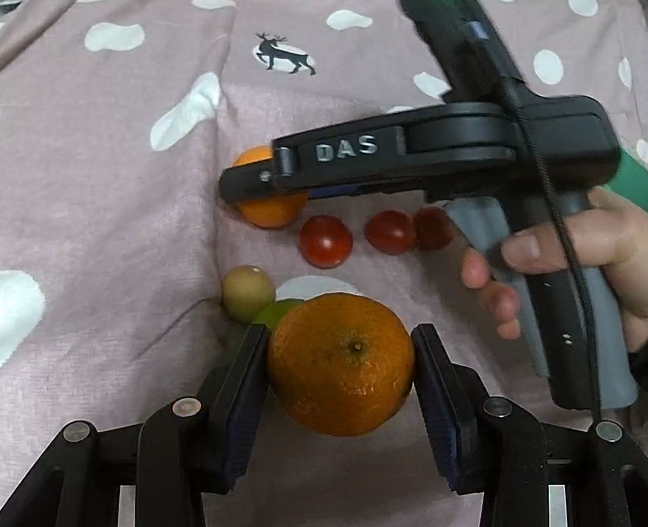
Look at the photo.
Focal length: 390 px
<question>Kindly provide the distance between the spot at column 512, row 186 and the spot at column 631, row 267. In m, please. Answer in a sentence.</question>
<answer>A straight line from the spot at column 512, row 186 to the spot at column 631, row 267 would be 0.060 m long.</answer>
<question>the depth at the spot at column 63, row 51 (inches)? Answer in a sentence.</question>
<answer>Relative to the camera, the spot at column 63, row 51 sits at a depth of 10.6 in.</answer>
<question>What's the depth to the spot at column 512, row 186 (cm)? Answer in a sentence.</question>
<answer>The estimated depth of the spot at column 512, row 186 from the camera is 12.4 cm.</answer>
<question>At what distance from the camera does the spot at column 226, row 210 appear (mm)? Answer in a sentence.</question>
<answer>From where the picture was taken, the spot at column 226, row 210 is about 216 mm away.</answer>
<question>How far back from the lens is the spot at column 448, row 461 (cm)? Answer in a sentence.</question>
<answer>From where the picture was taken, the spot at column 448, row 461 is about 7.3 cm away.</answer>
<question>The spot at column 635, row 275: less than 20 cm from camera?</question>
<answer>Yes.</answer>
